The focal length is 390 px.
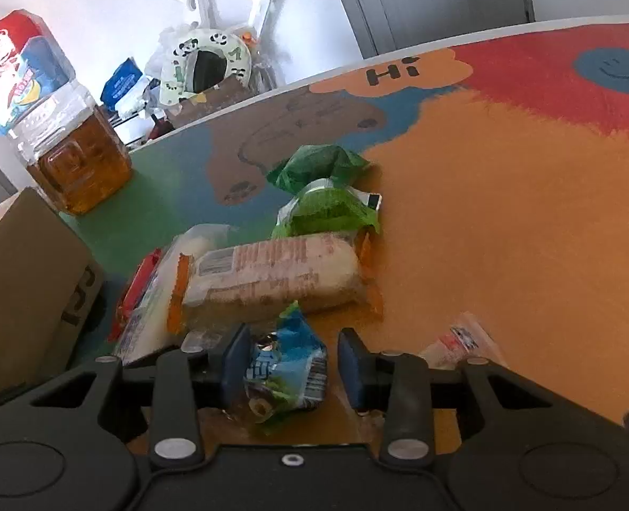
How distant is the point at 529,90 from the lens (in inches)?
10.04

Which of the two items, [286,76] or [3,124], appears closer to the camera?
[3,124]

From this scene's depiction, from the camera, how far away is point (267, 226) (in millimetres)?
258

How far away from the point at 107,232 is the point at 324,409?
0.290 meters

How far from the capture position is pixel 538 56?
28.3cm

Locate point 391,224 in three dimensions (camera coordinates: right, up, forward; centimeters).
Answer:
(4.3, 1.7, 21.9)

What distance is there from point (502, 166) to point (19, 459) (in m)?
0.249

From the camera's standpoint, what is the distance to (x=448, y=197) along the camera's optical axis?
21.6cm

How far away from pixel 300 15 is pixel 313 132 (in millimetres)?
1545

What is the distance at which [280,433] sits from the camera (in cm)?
15.5

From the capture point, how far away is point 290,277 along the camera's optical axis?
17.8 cm

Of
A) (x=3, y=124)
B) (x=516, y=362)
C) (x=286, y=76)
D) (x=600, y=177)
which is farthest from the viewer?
(x=286, y=76)

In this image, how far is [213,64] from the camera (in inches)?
56.26

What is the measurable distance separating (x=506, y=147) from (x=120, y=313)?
267mm

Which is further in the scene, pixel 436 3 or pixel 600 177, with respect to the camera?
pixel 436 3

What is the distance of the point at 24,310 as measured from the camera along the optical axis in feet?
0.666

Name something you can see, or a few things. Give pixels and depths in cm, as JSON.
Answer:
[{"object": "biscuit pack", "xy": [276, 277], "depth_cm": 18.0}, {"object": "large oil bottle", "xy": [69, 155], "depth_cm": 35.4}, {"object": "small red-and-white packet", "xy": [456, 342], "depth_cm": 14.3}, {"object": "crumpled blue snack packet", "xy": [287, 368], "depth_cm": 13.1}]

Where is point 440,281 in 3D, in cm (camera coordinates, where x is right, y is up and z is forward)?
(6.0, -1.2, 18.3)
